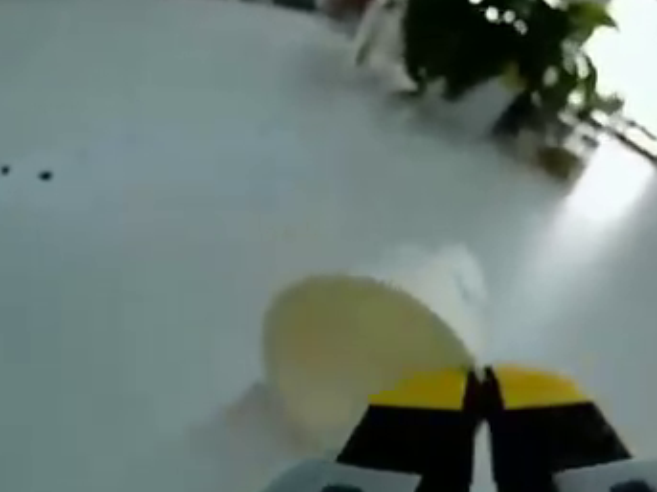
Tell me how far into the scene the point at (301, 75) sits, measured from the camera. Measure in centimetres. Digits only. 53
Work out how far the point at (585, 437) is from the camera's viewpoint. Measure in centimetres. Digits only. 6
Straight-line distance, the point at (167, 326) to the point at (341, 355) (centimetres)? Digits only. 10
